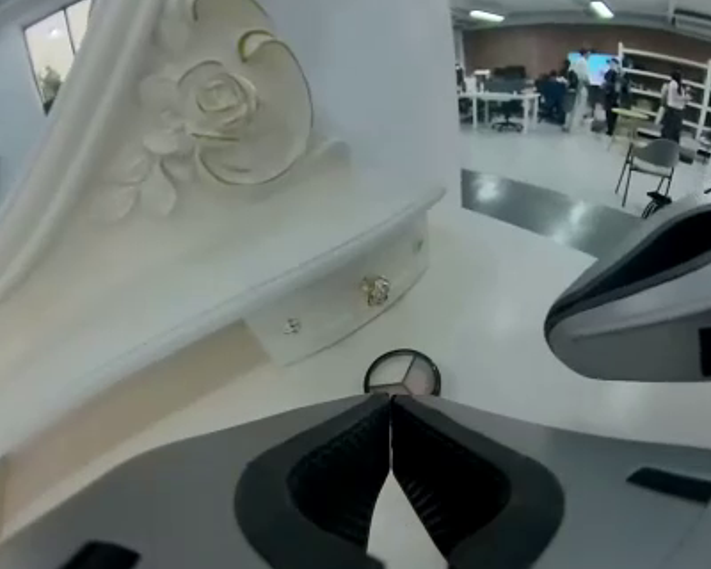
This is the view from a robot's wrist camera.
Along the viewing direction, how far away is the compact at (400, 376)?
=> About 179 millimetres.
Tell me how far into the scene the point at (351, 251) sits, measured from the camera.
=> It's 161 millimetres away.
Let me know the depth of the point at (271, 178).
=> 239 millimetres, roughly.
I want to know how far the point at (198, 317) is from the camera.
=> About 137 millimetres from the camera.
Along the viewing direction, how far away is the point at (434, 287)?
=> Around 241 millimetres.
